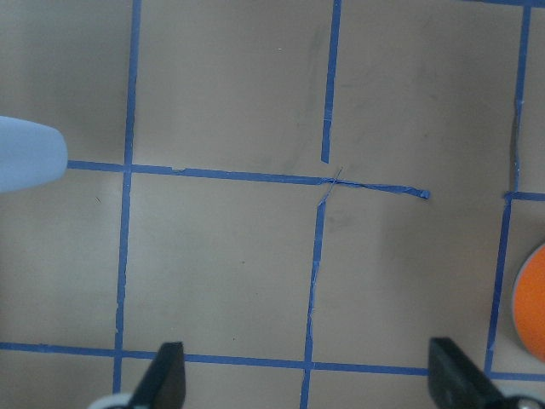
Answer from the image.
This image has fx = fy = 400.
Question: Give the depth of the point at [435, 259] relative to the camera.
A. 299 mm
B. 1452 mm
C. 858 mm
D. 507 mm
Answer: D.

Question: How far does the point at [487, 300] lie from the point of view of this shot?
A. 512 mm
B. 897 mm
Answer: A.

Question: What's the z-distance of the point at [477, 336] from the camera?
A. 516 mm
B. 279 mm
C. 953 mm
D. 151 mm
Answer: A.

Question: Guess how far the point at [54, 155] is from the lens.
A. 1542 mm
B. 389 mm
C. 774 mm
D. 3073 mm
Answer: B.

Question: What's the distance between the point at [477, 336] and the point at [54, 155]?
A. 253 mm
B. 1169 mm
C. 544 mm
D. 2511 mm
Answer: C.

